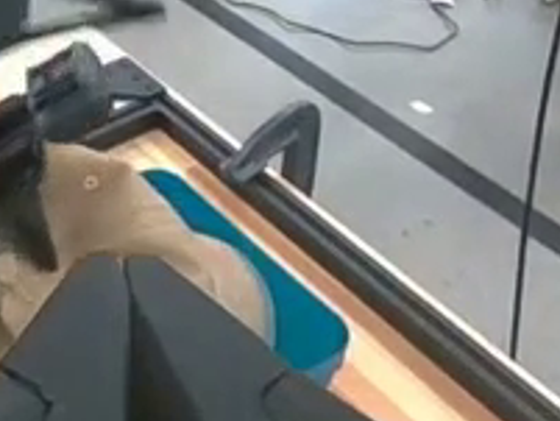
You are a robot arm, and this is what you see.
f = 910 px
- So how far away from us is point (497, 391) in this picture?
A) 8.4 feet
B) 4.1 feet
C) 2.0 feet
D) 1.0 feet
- C) 2.0 feet
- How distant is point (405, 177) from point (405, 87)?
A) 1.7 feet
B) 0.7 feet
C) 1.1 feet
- C) 1.1 feet
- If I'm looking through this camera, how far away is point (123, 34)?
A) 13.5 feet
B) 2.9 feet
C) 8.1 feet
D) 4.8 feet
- C) 8.1 feet
